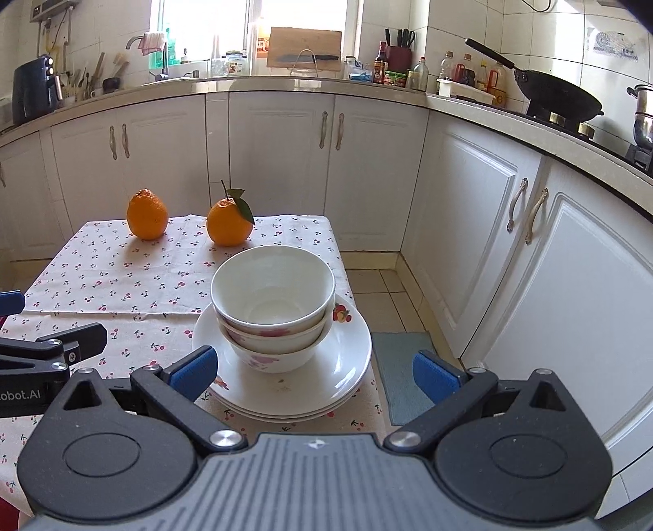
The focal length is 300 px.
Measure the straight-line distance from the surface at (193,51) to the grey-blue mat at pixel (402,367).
69.7 inches
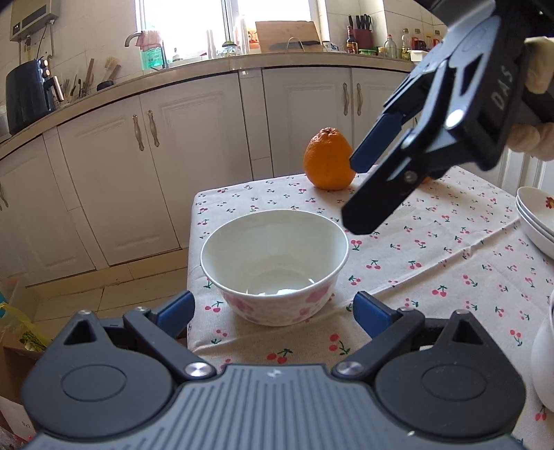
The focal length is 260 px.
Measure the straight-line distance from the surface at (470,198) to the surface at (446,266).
8.6 inches
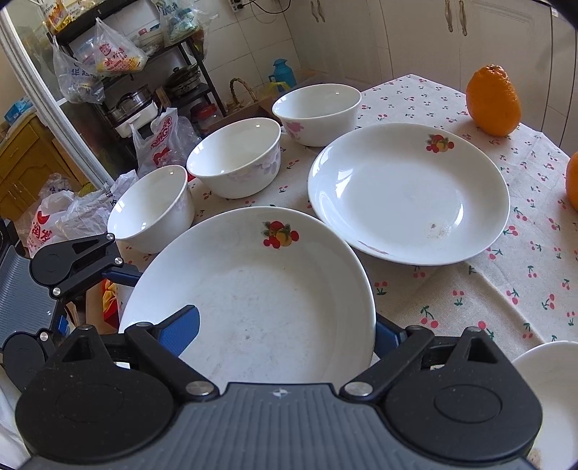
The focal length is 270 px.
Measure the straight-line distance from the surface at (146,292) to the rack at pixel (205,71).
53.0 inches
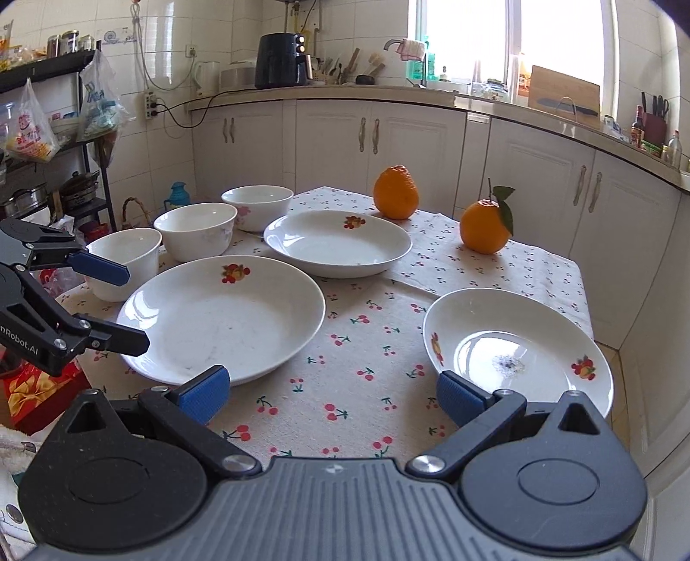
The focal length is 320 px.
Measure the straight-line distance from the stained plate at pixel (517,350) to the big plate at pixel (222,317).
11.0 inches
